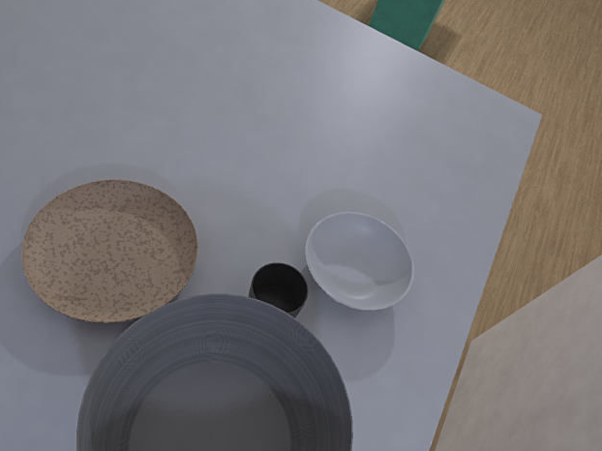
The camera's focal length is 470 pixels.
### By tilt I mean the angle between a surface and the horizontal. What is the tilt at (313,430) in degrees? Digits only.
72

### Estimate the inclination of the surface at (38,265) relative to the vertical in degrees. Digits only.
64

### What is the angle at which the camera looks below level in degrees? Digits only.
53

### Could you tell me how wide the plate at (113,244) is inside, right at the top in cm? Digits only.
18.3

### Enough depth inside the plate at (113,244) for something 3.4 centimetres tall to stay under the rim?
no

